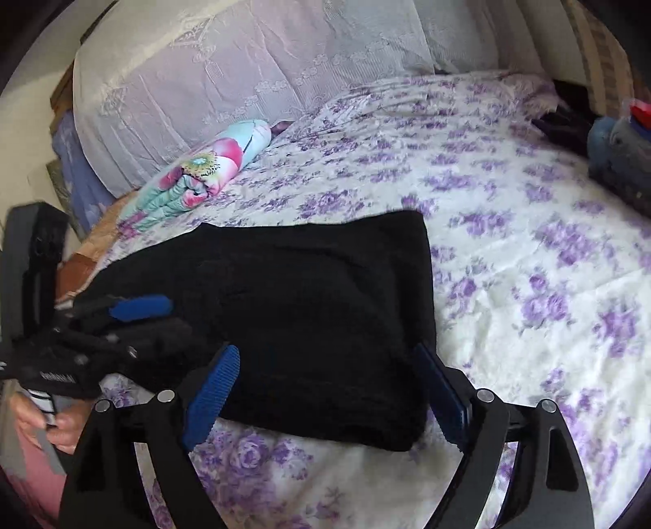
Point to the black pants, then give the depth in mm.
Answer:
(317, 309), 153 mm

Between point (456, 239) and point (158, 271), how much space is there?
334 mm

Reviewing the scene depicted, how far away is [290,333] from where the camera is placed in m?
0.147

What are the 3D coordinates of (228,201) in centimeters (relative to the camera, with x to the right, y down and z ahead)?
(-18.8, -14.9, 44.2)

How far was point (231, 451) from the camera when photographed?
0.349 ft

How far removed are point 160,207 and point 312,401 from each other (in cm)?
61.9

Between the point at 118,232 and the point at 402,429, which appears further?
the point at 118,232

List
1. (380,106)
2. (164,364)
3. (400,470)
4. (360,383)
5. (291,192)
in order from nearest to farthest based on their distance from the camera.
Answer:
1. (400,470)
2. (360,383)
3. (164,364)
4. (291,192)
5. (380,106)

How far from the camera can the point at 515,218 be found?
0.176 m

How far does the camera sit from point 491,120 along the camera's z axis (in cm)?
41.2

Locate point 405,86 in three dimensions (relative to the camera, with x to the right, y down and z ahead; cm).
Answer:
(21.5, -52.4, 51.3)

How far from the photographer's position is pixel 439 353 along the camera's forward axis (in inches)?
4.57

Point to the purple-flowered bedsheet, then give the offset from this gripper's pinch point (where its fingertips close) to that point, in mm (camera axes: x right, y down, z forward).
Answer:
[529,265], offset (143, -46, 6)

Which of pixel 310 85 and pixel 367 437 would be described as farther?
pixel 310 85

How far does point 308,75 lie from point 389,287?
77.6 cm

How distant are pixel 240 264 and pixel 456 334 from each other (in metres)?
0.183

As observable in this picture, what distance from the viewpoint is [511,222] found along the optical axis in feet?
0.568

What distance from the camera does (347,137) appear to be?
54.5 centimetres

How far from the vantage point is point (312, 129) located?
620 mm
